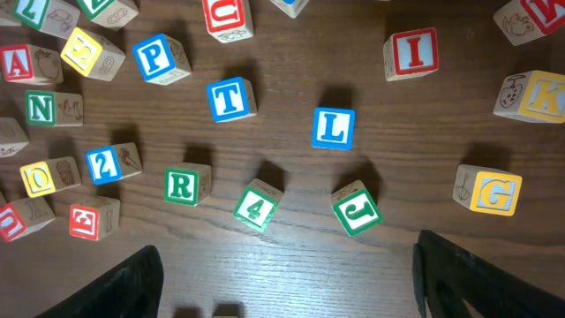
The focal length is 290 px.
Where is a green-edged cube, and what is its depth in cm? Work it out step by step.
Location: (356, 210)
Edges: (343, 188), (367, 229)
Size in pixels = sqrt((367 - 343)^2 + (229 - 188)^2) = 48 px
True size: about 3.6 cm
Distance from the camera = focal length * true size / size in pixels = 290 * 3.6 / 48 = 21.8 cm
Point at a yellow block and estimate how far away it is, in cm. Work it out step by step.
Location: (36, 175)
Edges: (32, 164), (42, 195)
Size in pixels = sqrt((42 - 32)^2 + (195 - 164)^2) = 33 px
True size: about 3.0 cm
Distance from the camera = focal length * true size / size in pixels = 290 * 3.0 / 33 = 26.4 cm
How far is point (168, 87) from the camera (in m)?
0.261
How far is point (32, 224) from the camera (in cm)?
27.4
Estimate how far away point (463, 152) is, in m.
0.233
